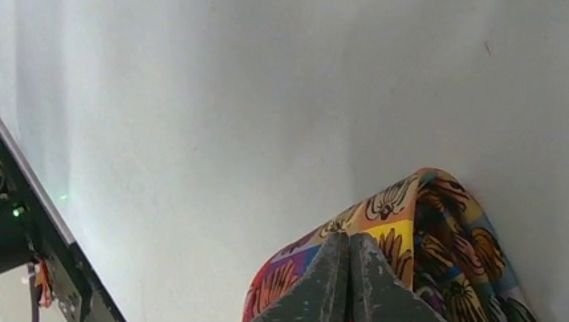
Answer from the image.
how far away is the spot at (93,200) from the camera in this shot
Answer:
0.416 metres
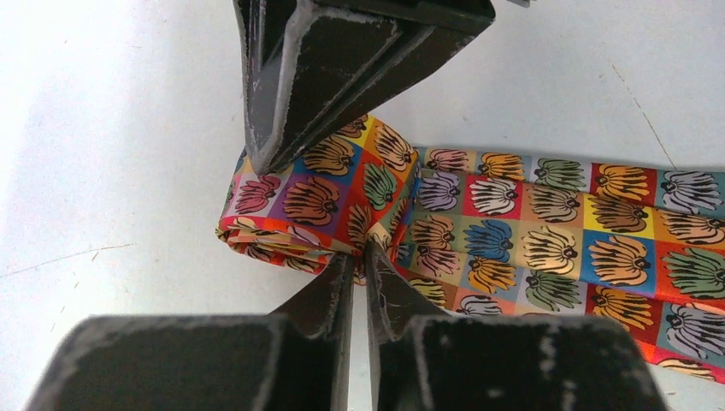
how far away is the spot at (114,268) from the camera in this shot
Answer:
0.210 metres
